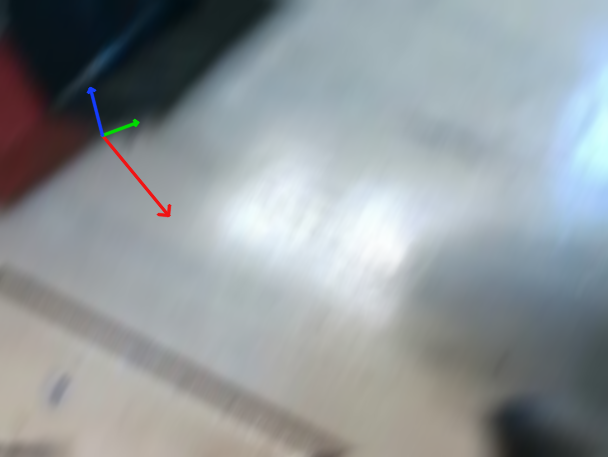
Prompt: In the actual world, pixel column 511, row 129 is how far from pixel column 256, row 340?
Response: 62 mm

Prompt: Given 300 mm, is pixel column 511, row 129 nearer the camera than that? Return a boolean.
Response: true

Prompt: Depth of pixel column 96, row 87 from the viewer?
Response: 164 mm

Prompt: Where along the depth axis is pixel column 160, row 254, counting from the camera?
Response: 195 mm

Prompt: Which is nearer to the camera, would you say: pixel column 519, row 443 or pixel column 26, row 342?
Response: pixel column 519, row 443

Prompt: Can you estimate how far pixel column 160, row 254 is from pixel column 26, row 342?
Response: 41 mm

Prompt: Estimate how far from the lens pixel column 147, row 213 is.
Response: 195 mm

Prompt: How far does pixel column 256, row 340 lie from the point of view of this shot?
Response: 189 mm

